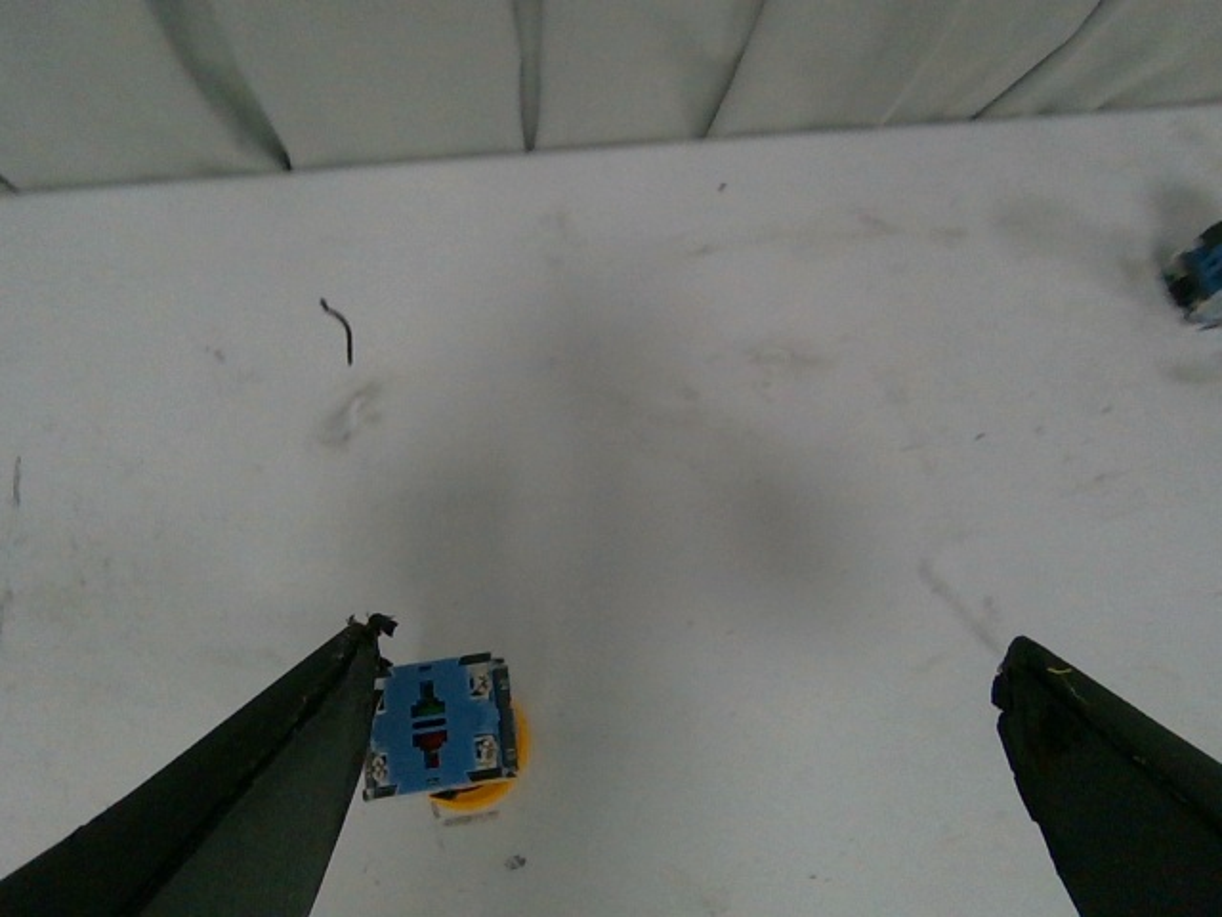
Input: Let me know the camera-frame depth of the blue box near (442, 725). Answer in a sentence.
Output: It's about 177 millimeters away.
